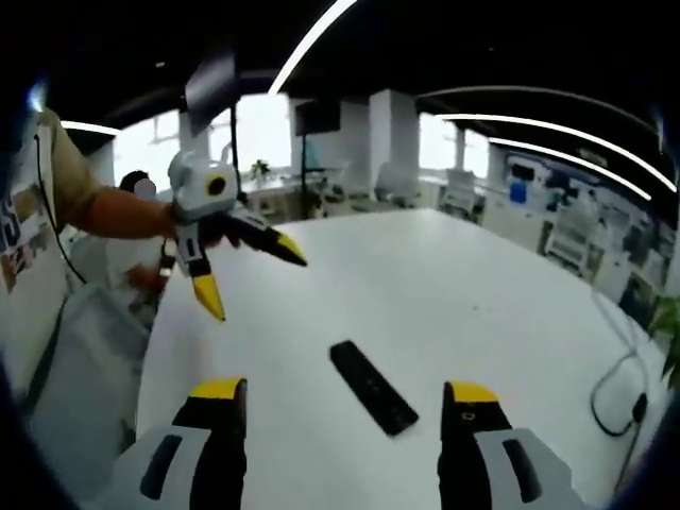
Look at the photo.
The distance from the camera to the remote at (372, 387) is 0.8 ft.
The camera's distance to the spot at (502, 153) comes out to 11.1 ft.
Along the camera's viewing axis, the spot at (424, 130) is 10.8 ft out.
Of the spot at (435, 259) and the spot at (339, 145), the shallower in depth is the spot at (435, 259).
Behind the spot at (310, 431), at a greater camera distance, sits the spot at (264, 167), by 7.7 ft.
